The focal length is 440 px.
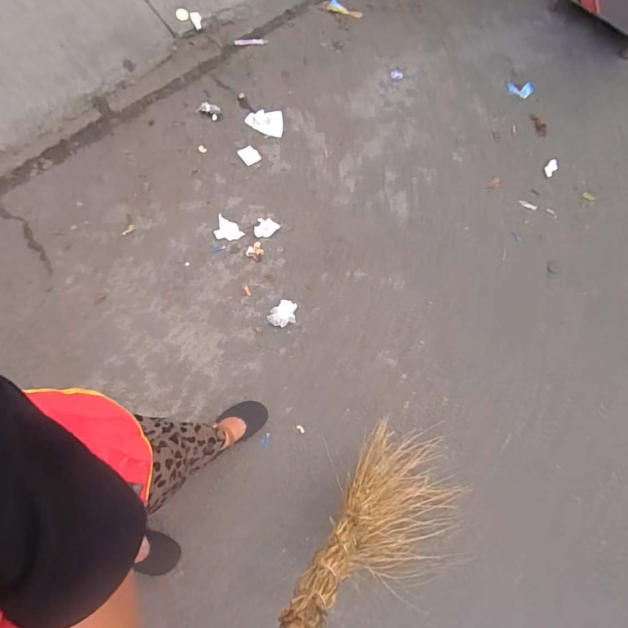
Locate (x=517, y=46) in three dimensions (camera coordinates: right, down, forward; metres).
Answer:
(0.783, -1.043, 1.768)

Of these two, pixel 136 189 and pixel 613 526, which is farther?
pixel 136 189

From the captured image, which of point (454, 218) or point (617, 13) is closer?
point (454, 218)

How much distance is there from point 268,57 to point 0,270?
1.226 meters

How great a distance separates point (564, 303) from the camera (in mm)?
1388

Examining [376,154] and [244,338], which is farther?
[376,154]

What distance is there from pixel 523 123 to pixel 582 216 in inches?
16.21

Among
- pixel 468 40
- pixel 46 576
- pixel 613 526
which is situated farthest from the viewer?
pixel 468 40

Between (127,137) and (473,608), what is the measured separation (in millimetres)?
1780

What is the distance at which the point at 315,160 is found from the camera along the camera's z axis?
1.547 metres

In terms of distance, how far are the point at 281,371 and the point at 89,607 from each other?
0.969m

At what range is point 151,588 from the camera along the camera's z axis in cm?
103.0

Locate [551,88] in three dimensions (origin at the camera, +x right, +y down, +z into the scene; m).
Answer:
(0.881, -0.842, 1.706)

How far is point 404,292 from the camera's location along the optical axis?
1374 millimetres

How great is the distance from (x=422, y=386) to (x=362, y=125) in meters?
0.935

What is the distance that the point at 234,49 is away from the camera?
5.560 ft

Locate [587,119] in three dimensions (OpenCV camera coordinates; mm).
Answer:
(978, -701, 1657)

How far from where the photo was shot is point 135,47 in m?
1.611

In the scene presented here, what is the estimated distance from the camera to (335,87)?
1628 mm

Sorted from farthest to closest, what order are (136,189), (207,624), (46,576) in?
(136,189) → (207,624) → (46,576)

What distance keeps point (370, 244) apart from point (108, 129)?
104.3 centimetres

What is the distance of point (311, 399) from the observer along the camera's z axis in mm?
1228

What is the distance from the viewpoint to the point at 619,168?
62.34 inches
